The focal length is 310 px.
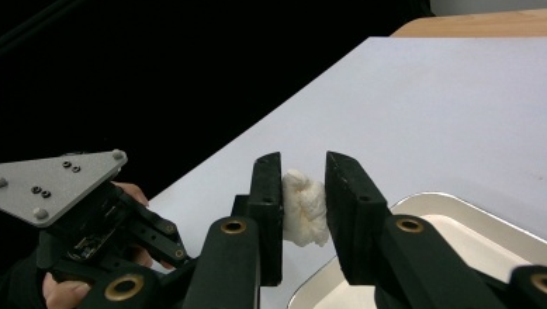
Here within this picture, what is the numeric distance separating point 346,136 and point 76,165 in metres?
0.270

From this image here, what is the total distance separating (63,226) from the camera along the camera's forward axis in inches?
7.30

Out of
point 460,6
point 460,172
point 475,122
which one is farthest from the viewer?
point 460,6

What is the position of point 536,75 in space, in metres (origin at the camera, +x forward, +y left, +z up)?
(0.277, -0.243, 0.073)

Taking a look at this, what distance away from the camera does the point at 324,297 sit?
0.220 metres

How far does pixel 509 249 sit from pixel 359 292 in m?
0.096

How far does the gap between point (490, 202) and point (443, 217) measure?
0.104 feet

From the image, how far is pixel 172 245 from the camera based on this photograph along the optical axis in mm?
225

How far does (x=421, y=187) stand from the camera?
0.251 metres

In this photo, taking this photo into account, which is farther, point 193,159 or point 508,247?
point 193,159

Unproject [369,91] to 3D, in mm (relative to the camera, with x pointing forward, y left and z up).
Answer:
(413, -130, 85)

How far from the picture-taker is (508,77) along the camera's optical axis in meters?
0.293

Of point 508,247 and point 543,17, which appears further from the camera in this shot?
point 543,17

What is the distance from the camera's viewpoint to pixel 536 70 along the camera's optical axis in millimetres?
281

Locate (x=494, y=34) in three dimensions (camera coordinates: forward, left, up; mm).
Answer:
(377, -277, 151)

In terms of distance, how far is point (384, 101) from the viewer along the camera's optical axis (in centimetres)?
37.5

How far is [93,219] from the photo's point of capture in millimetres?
201

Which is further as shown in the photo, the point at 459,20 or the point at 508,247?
the point at 459,20

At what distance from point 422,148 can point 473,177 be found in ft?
0.192

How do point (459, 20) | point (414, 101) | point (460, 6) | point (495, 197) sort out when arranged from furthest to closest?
point (460, 6) → point (459, 20) → point (414, 101) → point (495, 197)

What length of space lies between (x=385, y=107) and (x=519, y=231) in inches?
8.58

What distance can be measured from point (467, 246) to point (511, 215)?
36 mm

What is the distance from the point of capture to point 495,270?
0.176 m
